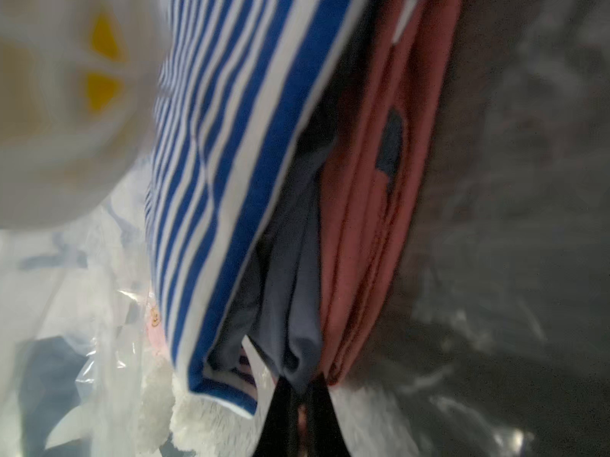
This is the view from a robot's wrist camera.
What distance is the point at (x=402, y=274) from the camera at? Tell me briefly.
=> 7.6cm or so.
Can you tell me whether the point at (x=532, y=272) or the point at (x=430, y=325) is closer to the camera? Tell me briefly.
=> It looks like the point at (x=532, y=272) is nearer.
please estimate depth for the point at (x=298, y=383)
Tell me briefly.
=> Around 8.0cm.
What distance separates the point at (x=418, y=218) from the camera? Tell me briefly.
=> 7.0cm, roughly.
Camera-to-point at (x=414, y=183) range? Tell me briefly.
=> Looks like 6.8cm.
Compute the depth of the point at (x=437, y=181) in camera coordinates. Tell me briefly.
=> Approximately 6.3cm.
